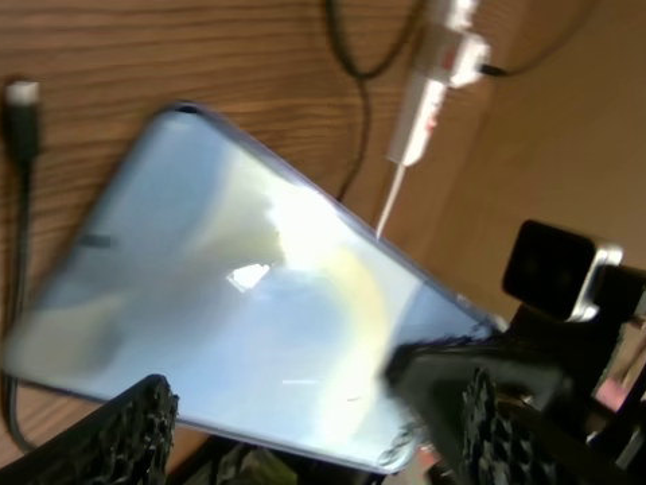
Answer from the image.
1. Which one is closer to the lens, the spot at (553, 89) or the spot at (193, 66), in this image? Tell me briefly.
Going with the spot at (193, 66).
2. Distance from camera: which is greater, the spot at (518, 128) or the spot at (454, 252)? Answer in a sentence.
The farther one is the spot at (454, 252).
3. which one is more distant the spot at (322, 146) or the spot at (213, 72)
Answer in a sentence.
I'd go with the spot at (322, 146).
4. Estimate depth: the spot at (417, 45). Report lengths in inches. Tell me briefly.
Around 17.5 inches.
